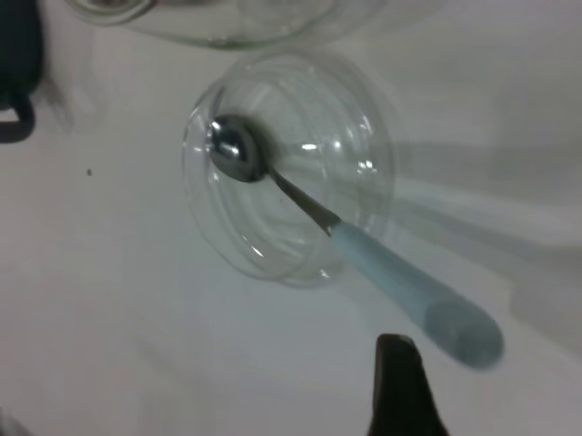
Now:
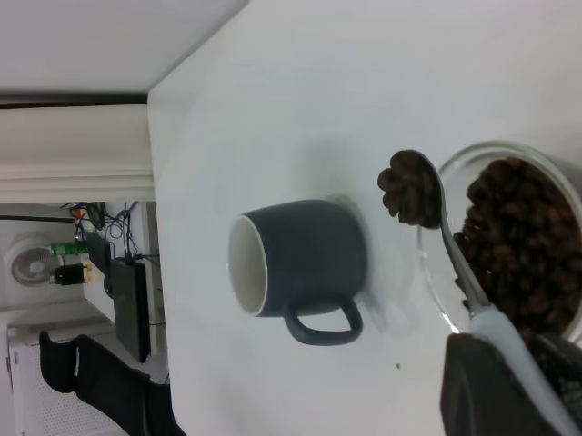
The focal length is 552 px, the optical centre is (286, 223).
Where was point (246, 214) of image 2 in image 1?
out of view
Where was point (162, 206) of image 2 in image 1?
out of view
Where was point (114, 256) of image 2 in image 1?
out of view
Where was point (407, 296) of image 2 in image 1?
[91, 72]
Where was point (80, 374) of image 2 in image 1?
out of view
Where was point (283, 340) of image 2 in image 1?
out of view
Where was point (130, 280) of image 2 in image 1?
out of view
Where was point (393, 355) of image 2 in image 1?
[81, 158]
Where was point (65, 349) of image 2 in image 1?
out of view
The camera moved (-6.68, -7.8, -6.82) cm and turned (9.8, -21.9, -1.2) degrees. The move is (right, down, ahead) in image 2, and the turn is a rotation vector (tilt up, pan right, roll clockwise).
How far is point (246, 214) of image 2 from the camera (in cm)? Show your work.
In image 1: out of view, so can't triangulate
Estimated depth: about 40.7 cm
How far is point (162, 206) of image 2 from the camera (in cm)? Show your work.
In image 1: out of view, so can't triangulate
Estimated depth: about 93.3 cm
